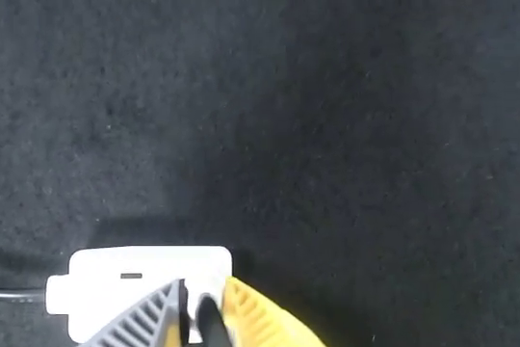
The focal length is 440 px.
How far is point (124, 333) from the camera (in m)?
0.101
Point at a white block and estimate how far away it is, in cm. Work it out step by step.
Position in the image: (110, 287)
Edge pixels: (46, 304), (232, 261)
Apparent size = sqrt((232 - 46)**2 + (304 - 261)**2) = 191 px
Physical size ~ 5.5 cm
Distance from the camera = focal length * physical size / apparent size = 440 * 5.5 / 191 = 12.7 cm
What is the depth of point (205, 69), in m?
0.114
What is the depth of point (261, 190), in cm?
12.3
